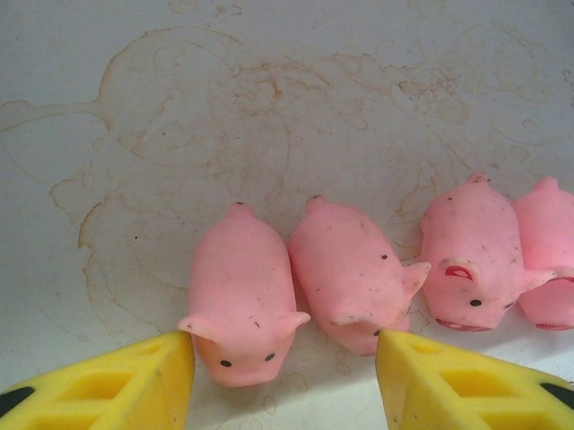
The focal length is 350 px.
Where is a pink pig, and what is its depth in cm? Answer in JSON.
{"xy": [244, 318], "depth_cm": 8.7}
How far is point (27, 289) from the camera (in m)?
0.107
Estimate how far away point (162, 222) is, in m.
0.120
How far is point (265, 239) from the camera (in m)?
0.099
